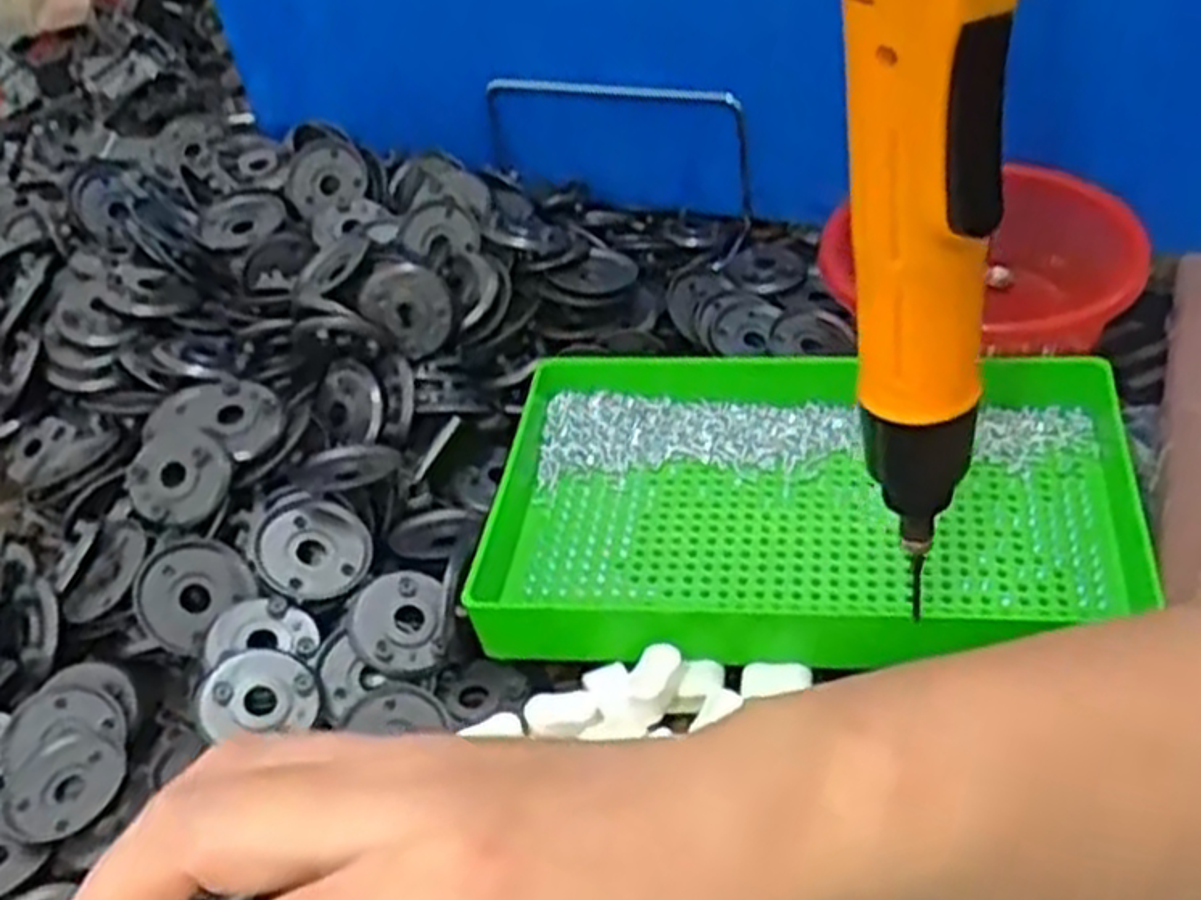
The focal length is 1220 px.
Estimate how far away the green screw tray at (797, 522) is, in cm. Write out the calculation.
Opposite edges: (482, 531), (1151, 531)
Actual size ~ 26.8 cm
Size in pixels = 1151 - 482 = 669 px
Distance = focal length * actual size / size in pixels = 1220 * 26.8 / 669 = 48.9 cm
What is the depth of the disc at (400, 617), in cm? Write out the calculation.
Opposite edges: (396, 571), (396, 676)
Actual size ~ 3.9 cm
Size in pixels = 676 - 571 = 105 px
Distance = focal length * actual size / size in pixels = 1220 * 3.9 / 105 = 45.3 cm
